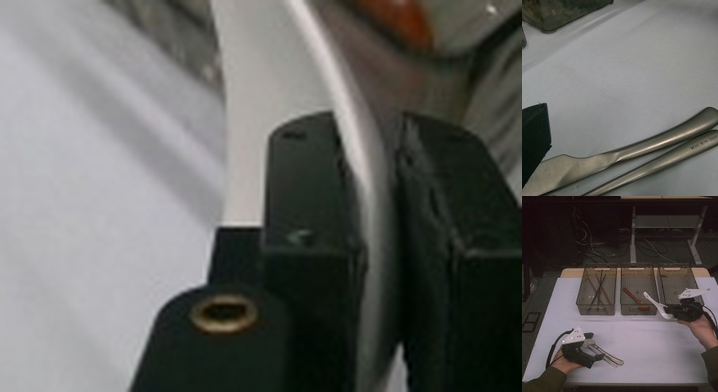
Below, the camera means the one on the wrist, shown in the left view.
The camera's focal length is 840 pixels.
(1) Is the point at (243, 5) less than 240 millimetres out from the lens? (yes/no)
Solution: Yes.
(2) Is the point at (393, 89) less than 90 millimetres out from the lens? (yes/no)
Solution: No.
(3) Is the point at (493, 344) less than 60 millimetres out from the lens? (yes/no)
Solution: No.
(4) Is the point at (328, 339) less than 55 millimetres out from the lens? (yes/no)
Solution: No.
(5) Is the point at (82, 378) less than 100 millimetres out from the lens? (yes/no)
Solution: No.
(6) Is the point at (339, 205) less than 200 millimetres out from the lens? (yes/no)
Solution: Yes.
